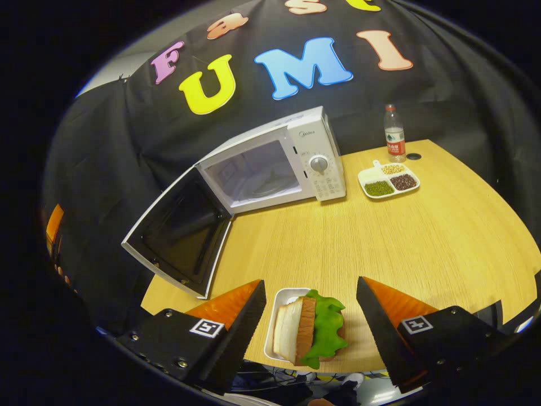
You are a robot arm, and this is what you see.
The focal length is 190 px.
[request] Please tell me the depth of the spot at pixel (381,326) as seen from the camera.
[reply] The depth is 65 mm.
[request] In terms of distance from the camera, does the spot at pixel (394,295) exceed the spot at pixel (271,150)?
[reply] No.
[request] Which has the larger distance to the camera, the spot at pixel (248,254) or the spot at pixel (275,216)?
[reply] The spot at pixel (275,216) is the farther one.
[request] What's the camera's distance to the spot at pixel (274,93)?
[reply] Roughly 612 mm.
[request] Distance of the spot at pixel (296,166) from the lens?
[reply] Depth: 453 mm.
